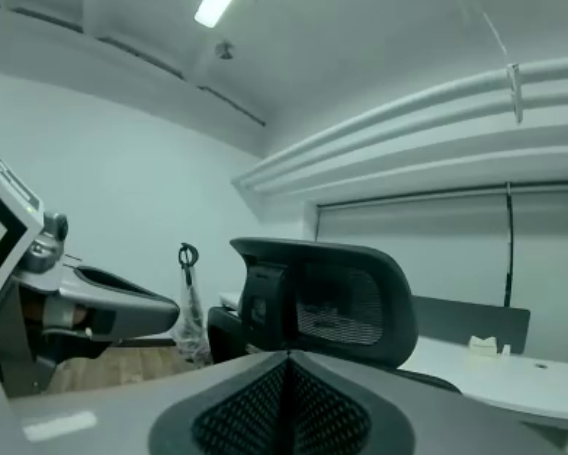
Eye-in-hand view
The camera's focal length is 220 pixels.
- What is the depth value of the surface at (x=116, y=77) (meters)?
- 1.902 m
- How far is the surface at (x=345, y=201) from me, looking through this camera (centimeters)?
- 209.3 cm
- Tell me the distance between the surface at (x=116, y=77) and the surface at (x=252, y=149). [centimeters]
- 187.1 cm
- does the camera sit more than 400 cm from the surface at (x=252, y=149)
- No
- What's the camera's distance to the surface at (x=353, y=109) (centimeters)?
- 188.6 cm
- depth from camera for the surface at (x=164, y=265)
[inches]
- 81.3 in
